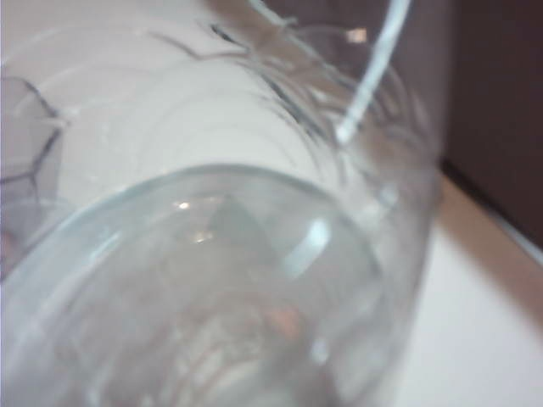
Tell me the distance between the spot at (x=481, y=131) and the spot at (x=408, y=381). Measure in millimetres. 307 mm
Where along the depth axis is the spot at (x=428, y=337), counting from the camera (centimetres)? 30.7 cm
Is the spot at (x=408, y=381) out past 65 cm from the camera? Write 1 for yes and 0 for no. 0
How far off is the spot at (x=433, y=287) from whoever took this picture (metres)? 0.351 m
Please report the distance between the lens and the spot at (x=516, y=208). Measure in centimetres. 44.6 cm
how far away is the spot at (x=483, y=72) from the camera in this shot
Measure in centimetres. 42.6 cm
